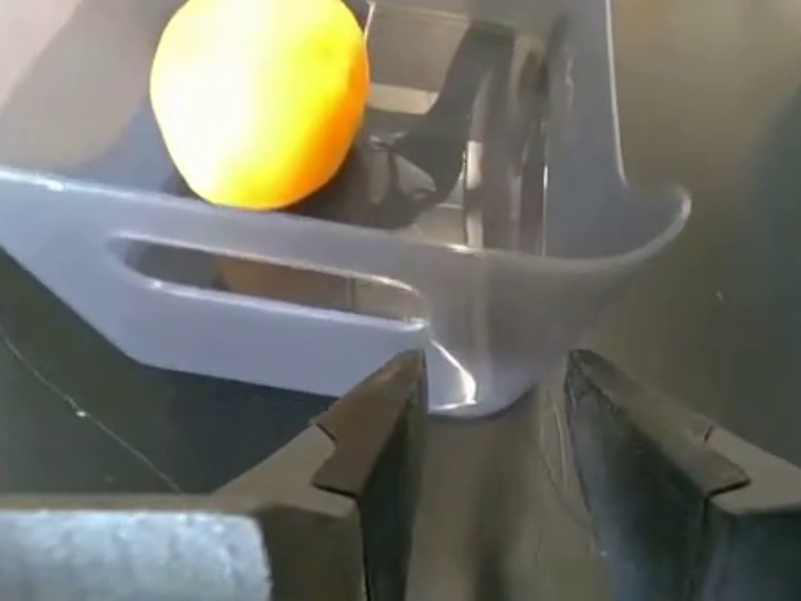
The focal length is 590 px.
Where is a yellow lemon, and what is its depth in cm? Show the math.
Position in the image: (260, 61)
Endpoints: (152, 88), (367, 88)
Span in pixels = 367 - 152 = 215 px
Real span ≈ 5.7 cm
Depth = focal length * real span / span in pixels = 590 * 5.7 / 215 = 15.6 cm
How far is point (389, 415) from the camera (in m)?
0.08
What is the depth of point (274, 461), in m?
0.07
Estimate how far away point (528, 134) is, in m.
0.22
